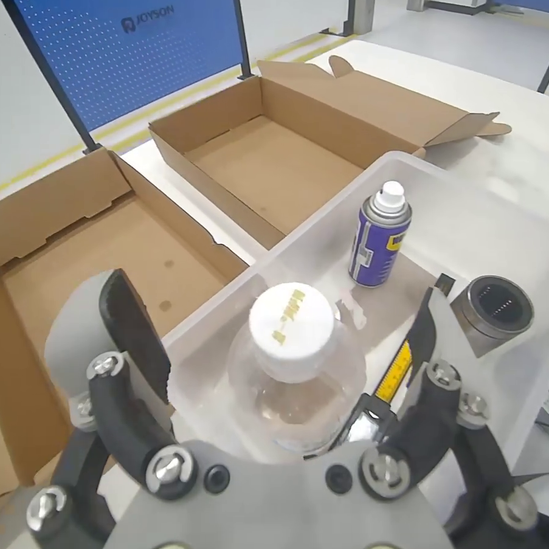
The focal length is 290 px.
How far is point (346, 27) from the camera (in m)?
2.884
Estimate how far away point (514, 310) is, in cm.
22.4
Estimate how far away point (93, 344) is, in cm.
9.0
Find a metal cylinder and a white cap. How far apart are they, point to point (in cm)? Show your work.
Metal cylinder: pixel (487, 297), depth ≈ 23.7 cm
White cap: pixel (390, 199), depth ≈ 23.1 cm
Offset across the image ≈ 11.6 cm
Depth offset = 23.7 - 23.1 = 0.6 cm
Total distance = √(offset across the image² + depth offset²) = √(11.6² + 0.6²) = 11.6 cm
